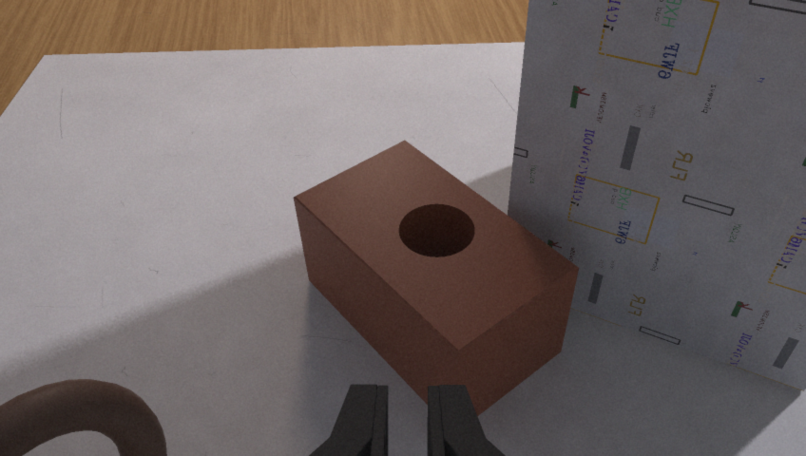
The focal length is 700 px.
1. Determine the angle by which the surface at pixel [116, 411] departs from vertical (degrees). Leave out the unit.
10
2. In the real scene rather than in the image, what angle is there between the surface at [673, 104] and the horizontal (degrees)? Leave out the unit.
90
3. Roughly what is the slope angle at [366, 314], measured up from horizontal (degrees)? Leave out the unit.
90
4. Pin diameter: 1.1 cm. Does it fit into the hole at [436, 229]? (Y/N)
Y.
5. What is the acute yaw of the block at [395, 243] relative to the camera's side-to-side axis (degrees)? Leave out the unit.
51
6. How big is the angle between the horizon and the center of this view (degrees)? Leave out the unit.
44
